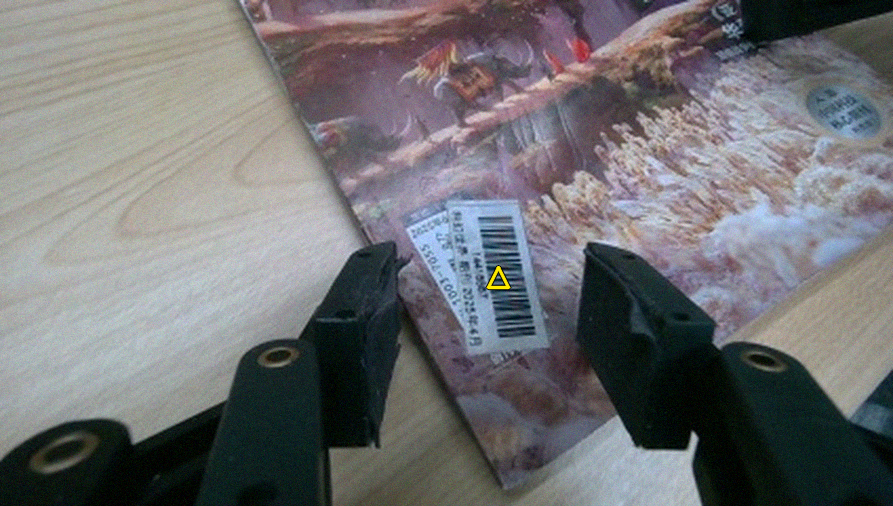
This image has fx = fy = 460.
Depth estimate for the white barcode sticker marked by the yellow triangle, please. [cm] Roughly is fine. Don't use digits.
Ten centimetres.
